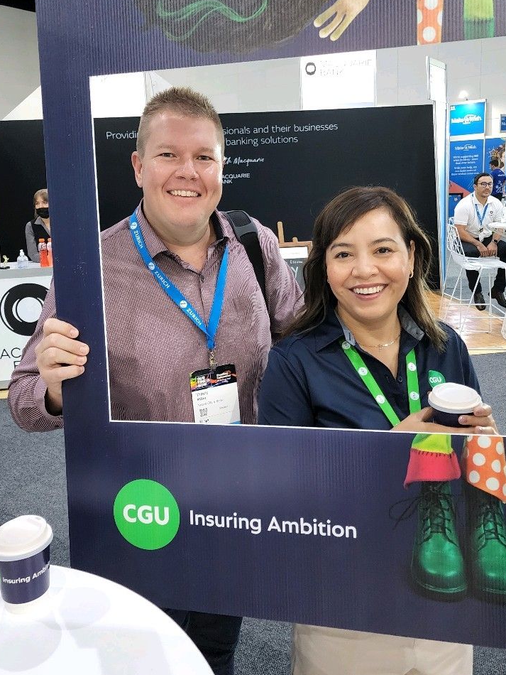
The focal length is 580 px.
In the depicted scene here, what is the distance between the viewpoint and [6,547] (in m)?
0.92

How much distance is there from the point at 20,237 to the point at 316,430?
647 centimetres

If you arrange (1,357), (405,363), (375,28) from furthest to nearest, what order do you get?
(1,357)
(405,363)
(375,28)

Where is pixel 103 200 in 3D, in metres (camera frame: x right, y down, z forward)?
(-0.23, -0.21, 0.87)

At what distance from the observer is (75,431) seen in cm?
95

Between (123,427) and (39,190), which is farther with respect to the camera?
(39,190)

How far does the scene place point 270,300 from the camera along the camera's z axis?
3.12 ft

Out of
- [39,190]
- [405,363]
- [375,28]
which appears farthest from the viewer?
[39,190]

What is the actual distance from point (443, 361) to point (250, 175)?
0.40 m

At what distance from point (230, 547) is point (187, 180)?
57 centimetres

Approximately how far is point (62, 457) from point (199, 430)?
299 centimetres

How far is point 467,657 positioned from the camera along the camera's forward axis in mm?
1071

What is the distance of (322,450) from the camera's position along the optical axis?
0.88 meters

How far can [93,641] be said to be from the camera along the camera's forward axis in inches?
34.3

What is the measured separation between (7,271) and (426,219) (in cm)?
460

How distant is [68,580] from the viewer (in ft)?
3.27

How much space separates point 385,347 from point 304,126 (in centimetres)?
36

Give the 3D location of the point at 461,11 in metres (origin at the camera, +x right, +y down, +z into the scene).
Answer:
(0.26, -0.41, 0.72)

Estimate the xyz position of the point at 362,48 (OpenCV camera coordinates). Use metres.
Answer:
(0.15, -0.38, 0.76)

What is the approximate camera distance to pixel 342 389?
35.9 inches

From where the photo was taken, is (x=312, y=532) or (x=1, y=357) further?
(x=1, y=357)

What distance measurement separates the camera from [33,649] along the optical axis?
862 millimetres

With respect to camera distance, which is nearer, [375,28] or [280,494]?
[375,28]
